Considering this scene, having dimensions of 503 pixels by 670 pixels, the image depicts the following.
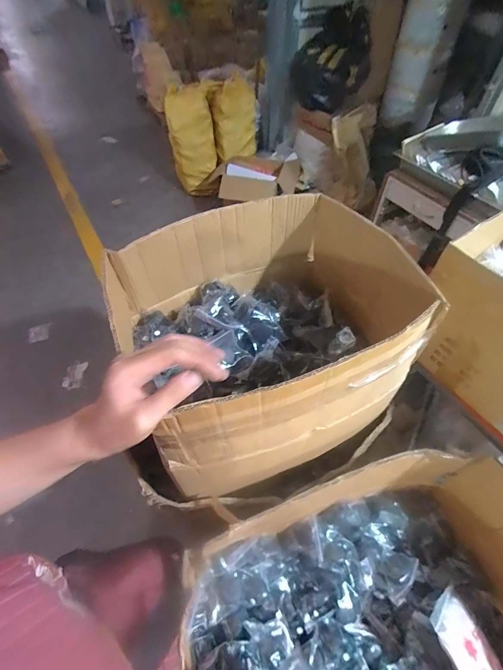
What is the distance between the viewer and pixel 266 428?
0.444 meters

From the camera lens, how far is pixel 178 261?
63.0cm

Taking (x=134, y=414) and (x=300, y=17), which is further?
(x=300, y=17)

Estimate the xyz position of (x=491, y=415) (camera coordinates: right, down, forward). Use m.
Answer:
(0.418, 0.140, 0.576)

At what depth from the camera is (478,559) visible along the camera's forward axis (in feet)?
2.216

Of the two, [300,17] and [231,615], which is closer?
[231,615]

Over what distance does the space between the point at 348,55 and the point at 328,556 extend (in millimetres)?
2325

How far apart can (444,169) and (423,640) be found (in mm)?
1357

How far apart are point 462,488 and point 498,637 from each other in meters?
0.250

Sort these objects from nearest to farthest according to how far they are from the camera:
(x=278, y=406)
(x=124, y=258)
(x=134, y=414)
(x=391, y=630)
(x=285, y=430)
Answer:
(x=134, y=414)
(x=278, y=406)
(x=285, y=430)
(x=124, y=258)
(x=391, y=630)

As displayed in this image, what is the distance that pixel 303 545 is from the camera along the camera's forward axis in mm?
697

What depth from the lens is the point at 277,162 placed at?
2.143 m

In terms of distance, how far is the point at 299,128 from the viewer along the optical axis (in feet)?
6.826

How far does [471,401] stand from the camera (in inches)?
23.05

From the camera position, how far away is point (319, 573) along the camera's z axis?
0.674 meters

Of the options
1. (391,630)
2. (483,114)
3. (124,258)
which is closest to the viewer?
(124,258)

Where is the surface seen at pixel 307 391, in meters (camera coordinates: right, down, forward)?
(0.069, 0.070, 0.408)

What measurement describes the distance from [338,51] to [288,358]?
2003mm

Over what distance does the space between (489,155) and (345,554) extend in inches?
48.98

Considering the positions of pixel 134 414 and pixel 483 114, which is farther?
pixel 483 114

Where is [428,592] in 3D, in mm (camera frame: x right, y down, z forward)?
(341, 498, 639)

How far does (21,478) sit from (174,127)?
221.1 centimetres

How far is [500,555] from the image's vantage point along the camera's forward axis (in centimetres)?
63.9
